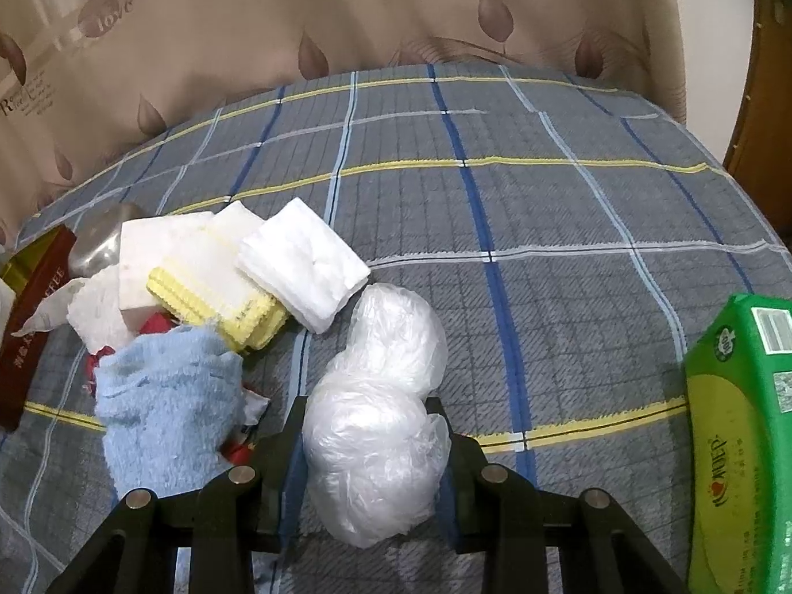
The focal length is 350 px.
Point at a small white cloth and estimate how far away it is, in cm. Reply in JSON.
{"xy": [293, 257], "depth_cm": 17.3}
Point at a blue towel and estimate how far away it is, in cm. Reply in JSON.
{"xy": [169, 394], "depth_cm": 11.8}
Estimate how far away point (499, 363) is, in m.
0.156
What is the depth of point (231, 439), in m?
0.137
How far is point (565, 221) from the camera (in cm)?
20.4
